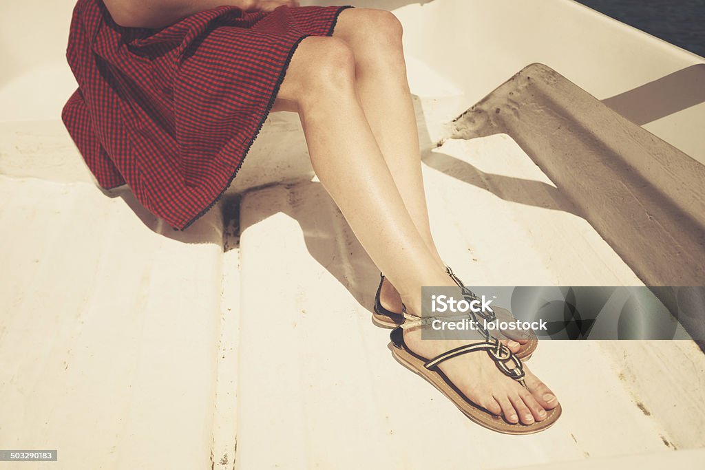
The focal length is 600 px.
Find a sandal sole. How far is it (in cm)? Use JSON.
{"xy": [468, 404], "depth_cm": 73.6}
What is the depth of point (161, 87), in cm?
81.9
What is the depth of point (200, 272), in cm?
91.0
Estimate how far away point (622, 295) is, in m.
0.883
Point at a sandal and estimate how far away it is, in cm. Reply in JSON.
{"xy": [456, 393], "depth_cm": 74.7}
